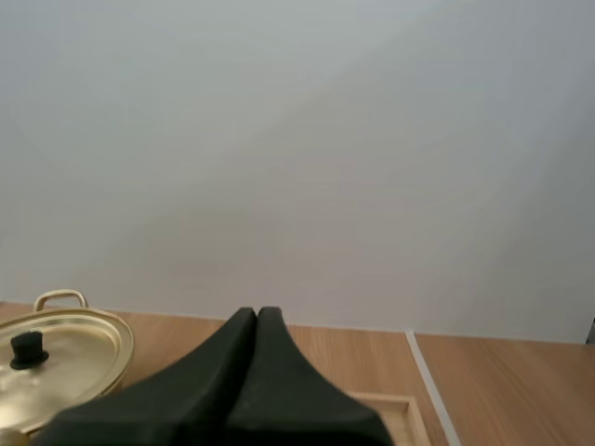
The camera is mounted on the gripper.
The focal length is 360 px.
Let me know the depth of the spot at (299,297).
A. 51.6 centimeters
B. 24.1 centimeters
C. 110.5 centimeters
A
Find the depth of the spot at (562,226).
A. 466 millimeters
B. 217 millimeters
A
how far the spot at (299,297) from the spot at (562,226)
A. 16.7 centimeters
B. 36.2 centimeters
B
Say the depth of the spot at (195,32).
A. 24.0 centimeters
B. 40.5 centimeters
B
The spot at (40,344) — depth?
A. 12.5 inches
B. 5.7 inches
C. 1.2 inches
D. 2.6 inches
A
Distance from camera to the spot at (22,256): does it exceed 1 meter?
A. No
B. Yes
A
